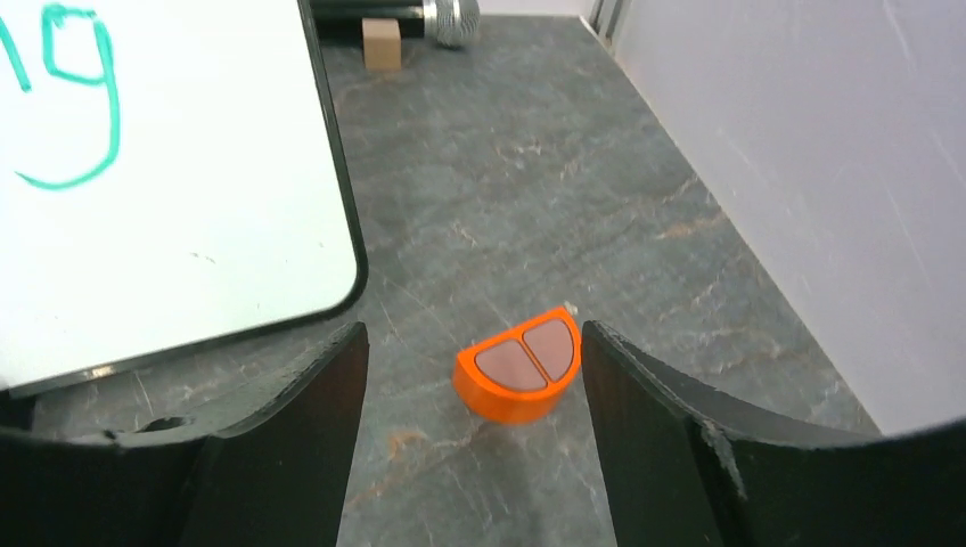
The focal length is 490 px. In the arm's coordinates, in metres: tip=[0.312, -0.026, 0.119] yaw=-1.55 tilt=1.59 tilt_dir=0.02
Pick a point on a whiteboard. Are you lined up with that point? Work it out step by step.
Whiteboard: pixel (179, 225)
Spot straight below the gripper: (450, 459)
Gap right in the picture ≈ -0.127 m
Gap up in the picture ≈ 0.074 m
Picture right, in the arm's axes = (cos(yaw), sin(yaw)) = (cos(-1.55), sin(-1.55)) = (0.021, -1.000)
Picture up, in the arm's axes = (-sin(yaw), cos(yaw)) = (1.000, 0.021)
Move = gap right * picture right + gap up * picture up = -0.127 * (0.021, -1.000) + 0.074 * (1.000, 0.021) = (0.071, 0.129) m
Target = tip + move = (0.312, -0.026) + (0.071, 0.129) = (0.383, 0.103) m
Distance to move = sqrt(0.071^2 + 0.129^2) = 0.147 m
Lined up (within 0.02 m)? 0.147 >= 0.02, so no
